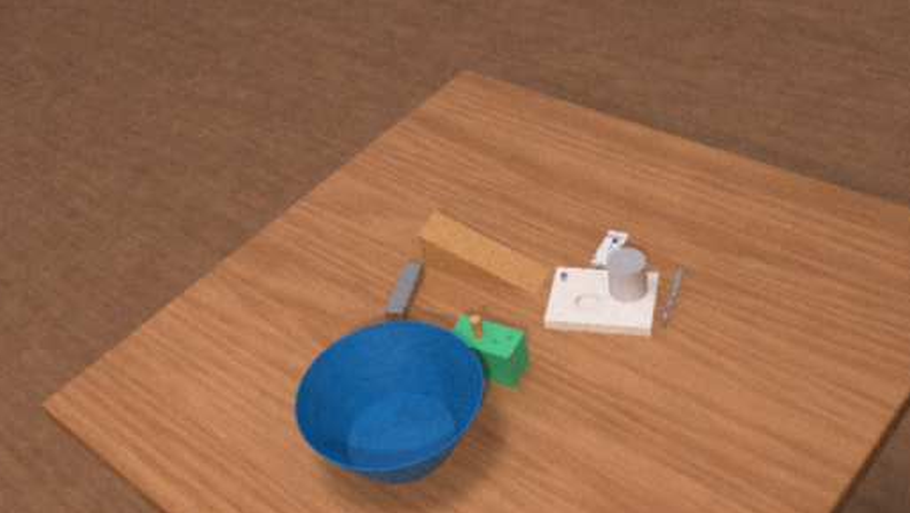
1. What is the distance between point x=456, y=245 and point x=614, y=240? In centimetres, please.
Approx. 17 cm.
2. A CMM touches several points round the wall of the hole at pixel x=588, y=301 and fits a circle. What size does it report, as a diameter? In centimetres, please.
Approx. 3 cm.
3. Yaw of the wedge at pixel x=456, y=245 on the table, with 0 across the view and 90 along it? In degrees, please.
Approx. 28 deg.
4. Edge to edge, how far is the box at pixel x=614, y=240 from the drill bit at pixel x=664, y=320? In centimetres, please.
Approx. 7 cm.
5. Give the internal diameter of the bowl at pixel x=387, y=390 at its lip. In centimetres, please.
Approx. 18 cm.
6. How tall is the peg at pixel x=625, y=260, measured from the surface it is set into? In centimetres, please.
Approx. 4 cm.
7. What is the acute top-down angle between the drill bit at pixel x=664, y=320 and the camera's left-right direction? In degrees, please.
Approx. 69 deg.
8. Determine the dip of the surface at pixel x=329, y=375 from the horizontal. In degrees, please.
Approx. 63 deg.
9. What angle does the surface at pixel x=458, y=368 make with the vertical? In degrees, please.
Approx. 27 deg.
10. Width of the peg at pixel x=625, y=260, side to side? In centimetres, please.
Approx. 4 cm.
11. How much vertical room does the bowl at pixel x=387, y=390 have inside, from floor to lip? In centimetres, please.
Approx. 7 cm.
